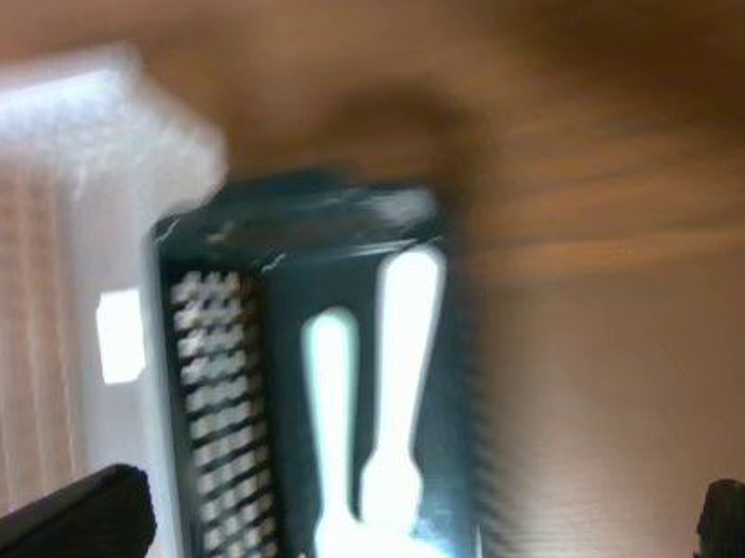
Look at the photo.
**gripper has to go left to reach the white basket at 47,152?**
yes

**Quick one: fingertip distance to the white utensil handle at 331,327? A rough figure will do. Reply in plain English.**
I estimate 9 inches.

**How far ahead of your fingertips is the white basket, counting only the way the gripper faces? A rough figure will do. Reply in plain English.**
Estimated 9 inches.

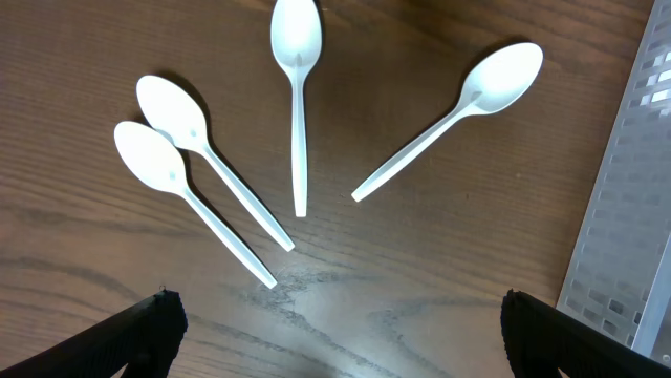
**gripper has to go left to reach the white plastic spoon at 171,110?**
yes

**How far ahead of your fingertips is the white plastic spoon at 171,110, counting only the way the gripper faces? A rough figure will do. Reply in plain English.**
Estimated 7 inches.

